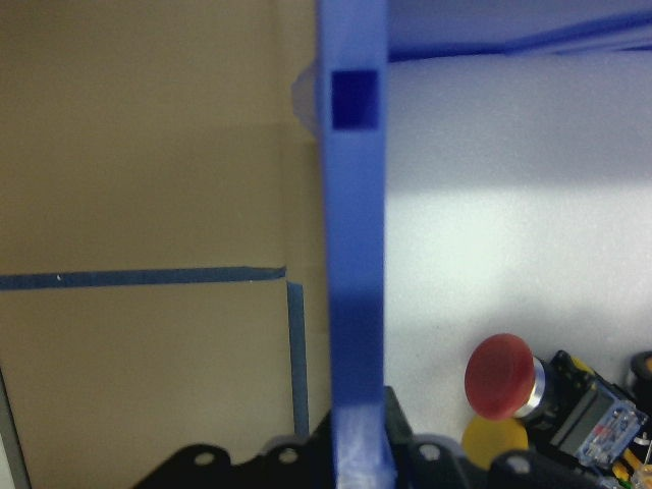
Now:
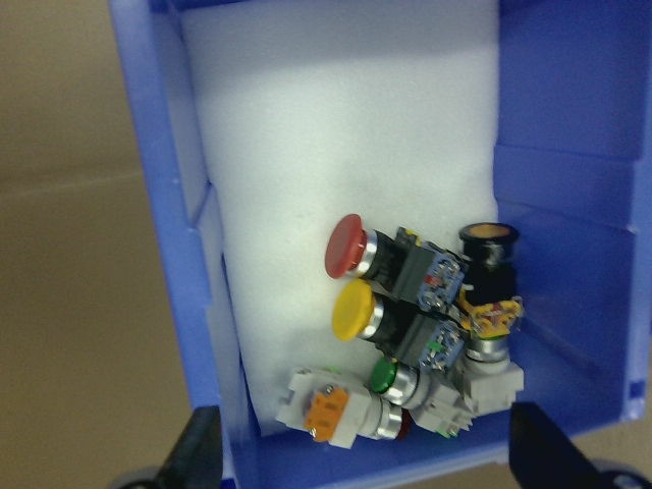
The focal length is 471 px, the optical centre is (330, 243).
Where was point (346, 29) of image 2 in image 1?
out of view
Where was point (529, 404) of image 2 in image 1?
on the gripper
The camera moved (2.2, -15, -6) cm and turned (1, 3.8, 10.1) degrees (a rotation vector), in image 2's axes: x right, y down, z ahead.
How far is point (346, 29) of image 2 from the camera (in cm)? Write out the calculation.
In image 1: out of view, so can't triangulate
Depth ≈ 26.8 cm
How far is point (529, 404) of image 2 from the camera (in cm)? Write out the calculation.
In image 1: it moves with the camera, so can't triangulate
Depth ≈ 14.0 cm
